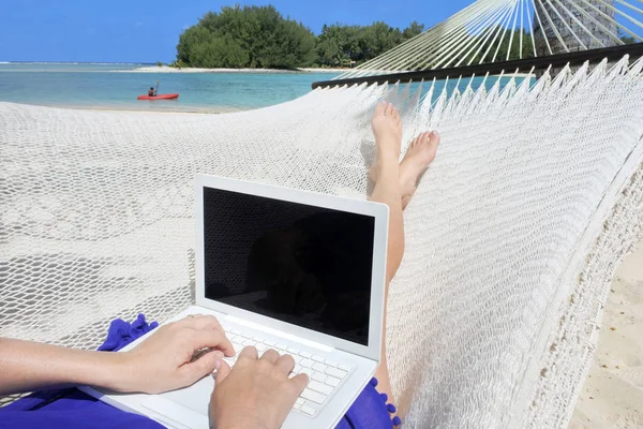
<question>Judging from the image, how far is the laptop keyboard near 303,365 from the laptop screen near 289,261? Reply in plain English.</question>
<answer>Just about 6.6 inches.</answer>
